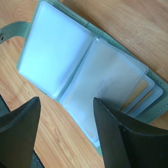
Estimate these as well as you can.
[request] What lateral offset do the fingertips have to make up to be aligned with the part-filled sage-green wallet at (x=55, y=52) in m?
[reply] left by 0.008
[request] how far forward must the claw go to be level with the part-filled sage-green wallet at (x=55, y=52)
(in m) Number only.
[reply] 0.042
